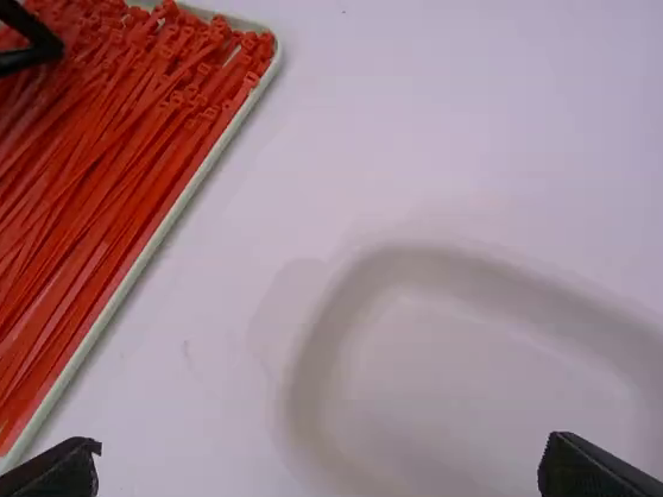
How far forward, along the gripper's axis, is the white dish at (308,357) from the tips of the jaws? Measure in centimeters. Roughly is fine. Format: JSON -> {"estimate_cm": 13}
